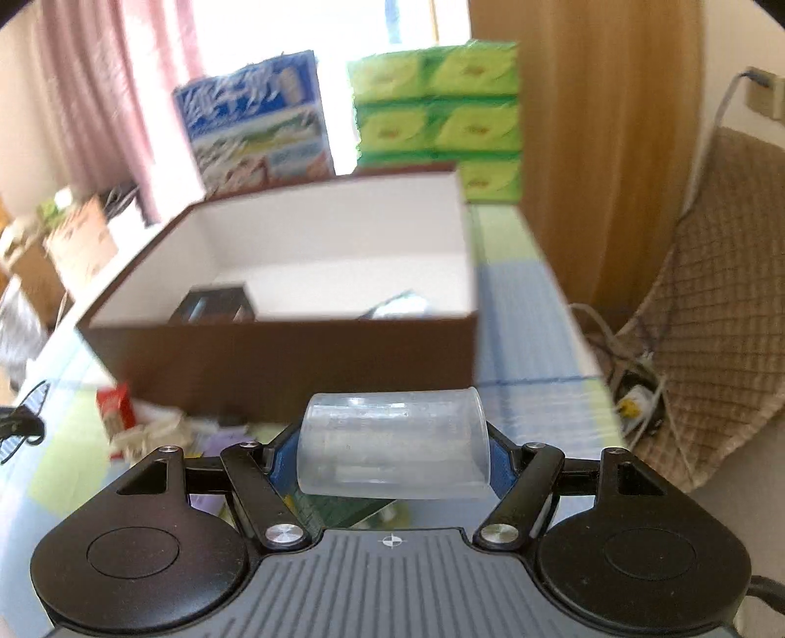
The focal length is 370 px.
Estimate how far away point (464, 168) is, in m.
0.495
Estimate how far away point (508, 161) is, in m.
0.467
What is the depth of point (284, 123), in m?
0.465
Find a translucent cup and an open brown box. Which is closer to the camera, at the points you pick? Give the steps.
Translucent cup: pixel (395, 444), depth ≈ 11.5 cm
Open brown box: pixel (275, 354), depth ≈ 22.2 cm
Compare the depths: 11.5 < 22.2
Answer: translucent cup
